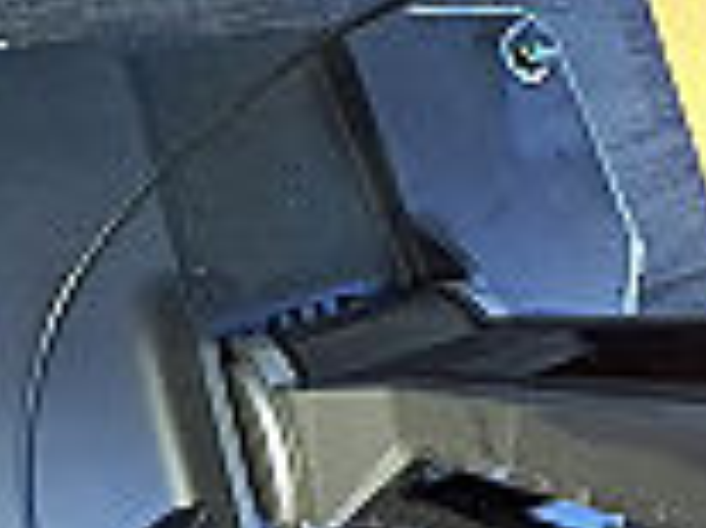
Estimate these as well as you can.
The distance from the camera to point (51,476) is 0.355 m.
Between point (133,161) and point (558,113), the nearer to the camera turns out to be point (133,161).
Measured from the camera, the closer of point (229,380) and point (277,243) is point (229,380).
The real-world distance between point (133,161) and point (277,243) is approximately 0.126 m.
The depth of point (654,339) is 0.267 m.
The distance between the lens and point (538,449) is 0.207 m.
